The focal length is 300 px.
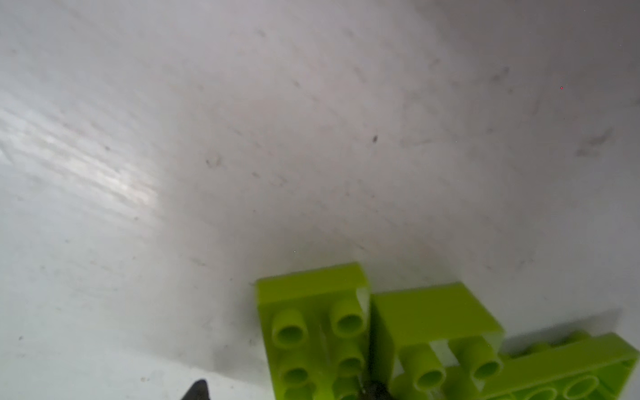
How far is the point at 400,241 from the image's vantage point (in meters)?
0.096

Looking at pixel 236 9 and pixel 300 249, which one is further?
pixel 300 249

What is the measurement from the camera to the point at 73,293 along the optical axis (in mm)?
75

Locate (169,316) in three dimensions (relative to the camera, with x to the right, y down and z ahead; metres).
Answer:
(-0.047, 0.034, 0.086)

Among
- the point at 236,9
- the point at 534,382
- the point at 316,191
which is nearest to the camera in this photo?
the point at 236,9

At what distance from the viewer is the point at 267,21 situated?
0.064 m

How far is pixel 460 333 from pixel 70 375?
122mm

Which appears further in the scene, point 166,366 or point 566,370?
point 566,370

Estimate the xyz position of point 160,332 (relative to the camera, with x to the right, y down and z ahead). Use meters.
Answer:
(-0.051, 0.039, 0.087)

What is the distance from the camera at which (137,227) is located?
73mm

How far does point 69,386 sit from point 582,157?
173mm

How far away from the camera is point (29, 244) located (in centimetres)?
6.7

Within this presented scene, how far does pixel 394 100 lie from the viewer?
0.255 feet

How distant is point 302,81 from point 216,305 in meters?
0.065

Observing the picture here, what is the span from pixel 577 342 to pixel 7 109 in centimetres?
18.5

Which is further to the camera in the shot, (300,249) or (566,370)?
(566,370)

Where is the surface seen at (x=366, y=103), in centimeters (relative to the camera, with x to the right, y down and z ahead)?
(1.0, -2.1, 7.6)

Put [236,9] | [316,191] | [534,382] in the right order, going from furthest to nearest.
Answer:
[534,382] → [316,191] → [236,9]

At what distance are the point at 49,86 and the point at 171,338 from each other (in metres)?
0.072

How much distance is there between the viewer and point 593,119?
9.5cm

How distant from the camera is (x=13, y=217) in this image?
6.4cm

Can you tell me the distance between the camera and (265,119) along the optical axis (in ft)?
0.234

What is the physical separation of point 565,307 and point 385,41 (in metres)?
0.119
